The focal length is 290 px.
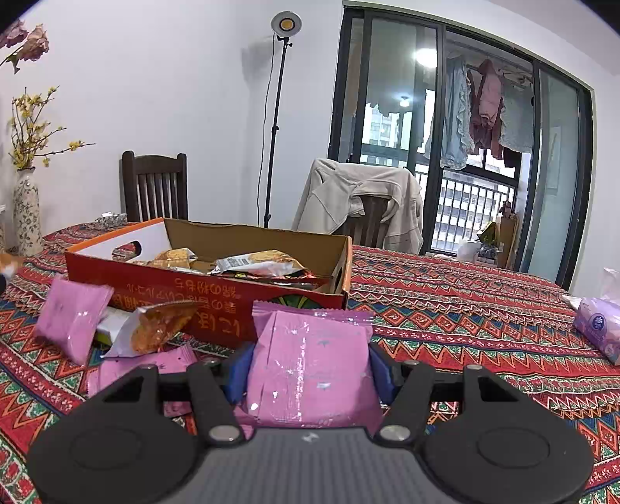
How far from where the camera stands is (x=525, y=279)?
0.584 metres

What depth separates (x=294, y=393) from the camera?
0.106 metres

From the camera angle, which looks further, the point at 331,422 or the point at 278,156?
the point at 278,156

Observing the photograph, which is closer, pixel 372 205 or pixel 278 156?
pixel 372 205

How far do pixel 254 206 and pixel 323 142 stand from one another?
2.139 feet

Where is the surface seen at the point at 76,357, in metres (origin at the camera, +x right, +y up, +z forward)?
(-0.198, -0.083, 0.173)

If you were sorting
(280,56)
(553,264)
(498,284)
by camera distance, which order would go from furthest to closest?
(553,264), (280,56), (498,284)

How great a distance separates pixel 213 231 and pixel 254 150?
63.07 inches

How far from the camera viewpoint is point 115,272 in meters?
0.239

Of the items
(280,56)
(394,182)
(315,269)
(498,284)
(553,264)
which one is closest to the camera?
(315,269)

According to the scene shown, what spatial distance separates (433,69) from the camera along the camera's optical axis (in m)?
1.726

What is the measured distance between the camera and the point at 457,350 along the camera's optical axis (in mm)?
270

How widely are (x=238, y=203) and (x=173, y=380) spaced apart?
6.424 ft

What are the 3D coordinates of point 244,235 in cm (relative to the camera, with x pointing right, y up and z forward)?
(-10.3, 2.7, 44.8)

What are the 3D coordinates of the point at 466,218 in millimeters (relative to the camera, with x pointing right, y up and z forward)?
(2102, 496, 3497)

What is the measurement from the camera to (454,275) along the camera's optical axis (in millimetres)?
538

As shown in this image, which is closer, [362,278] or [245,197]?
[362,278]

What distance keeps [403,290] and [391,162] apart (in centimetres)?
178.4

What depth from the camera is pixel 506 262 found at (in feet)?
10.466

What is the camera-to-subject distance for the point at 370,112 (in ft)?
6.262

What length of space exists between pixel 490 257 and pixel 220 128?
3423mm

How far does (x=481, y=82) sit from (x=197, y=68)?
2.506 meters

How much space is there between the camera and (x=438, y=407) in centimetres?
18.8
